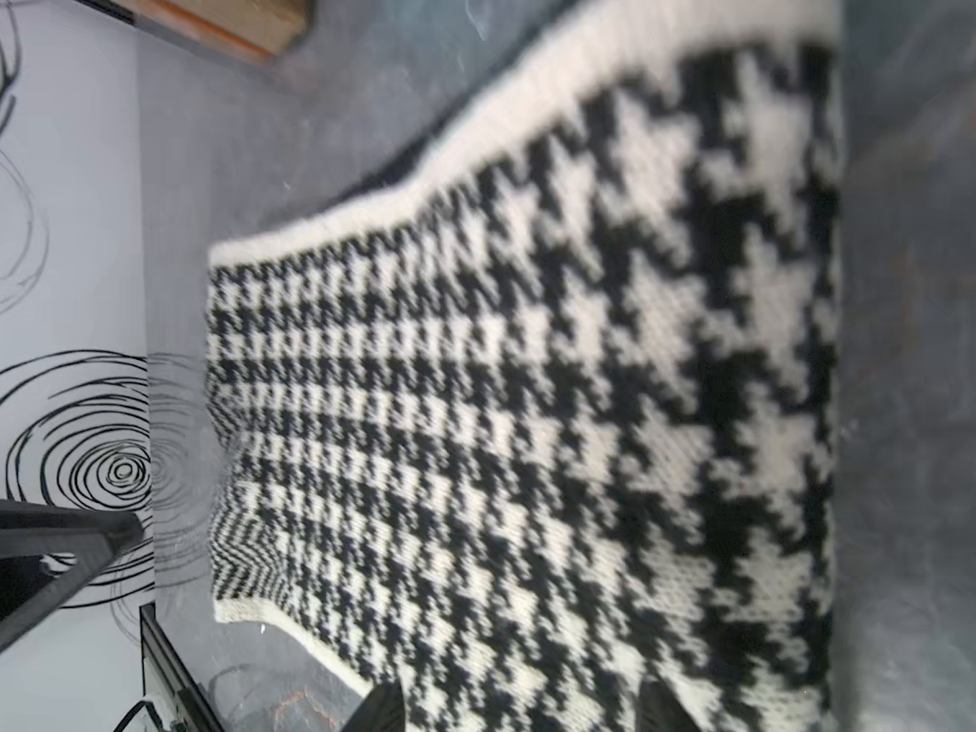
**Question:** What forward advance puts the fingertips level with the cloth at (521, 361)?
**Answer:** 7.3 centimeters.

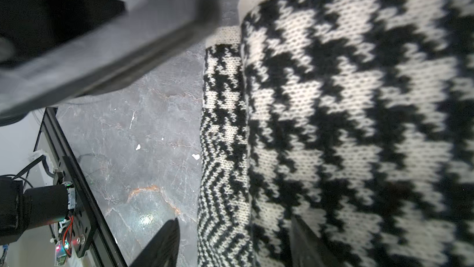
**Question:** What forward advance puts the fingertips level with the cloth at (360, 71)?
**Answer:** 2.1 centimeters.

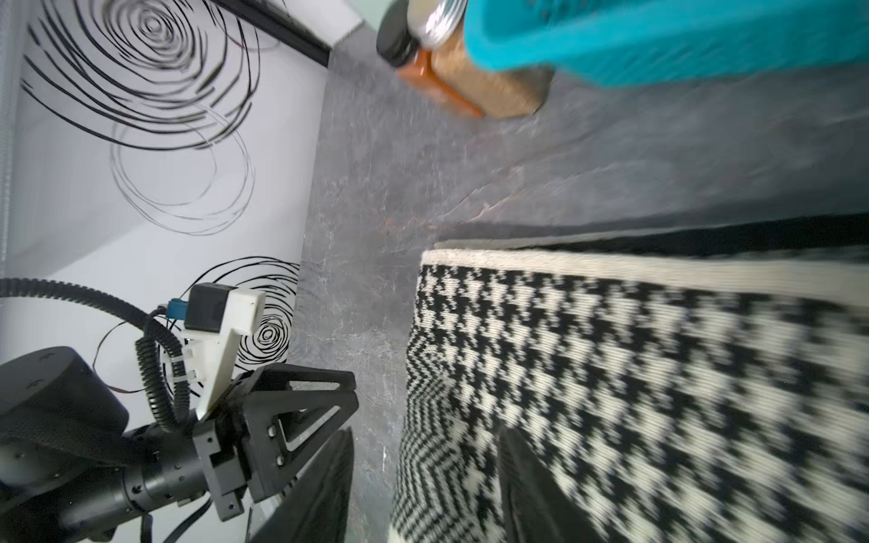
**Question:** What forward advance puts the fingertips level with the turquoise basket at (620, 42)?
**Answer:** 7.9 centimeters.

